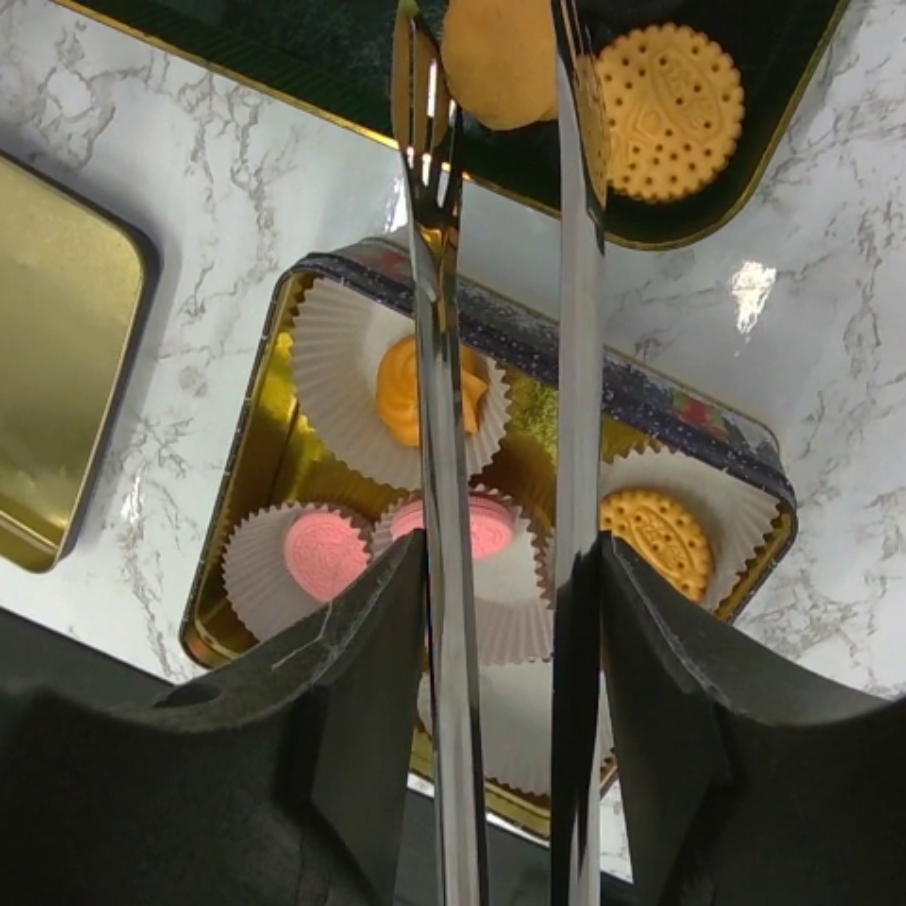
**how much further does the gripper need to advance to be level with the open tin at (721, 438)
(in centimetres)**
6.5 centimetres

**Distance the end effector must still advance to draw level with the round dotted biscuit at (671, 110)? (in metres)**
0.130 metres

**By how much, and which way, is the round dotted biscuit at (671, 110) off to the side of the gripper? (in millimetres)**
right by 46 millimetres

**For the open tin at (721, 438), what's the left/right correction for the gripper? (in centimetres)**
right by 6.3 centimetres

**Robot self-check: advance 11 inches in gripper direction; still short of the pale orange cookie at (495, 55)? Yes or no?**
no

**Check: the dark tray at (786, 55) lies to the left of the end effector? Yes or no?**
no

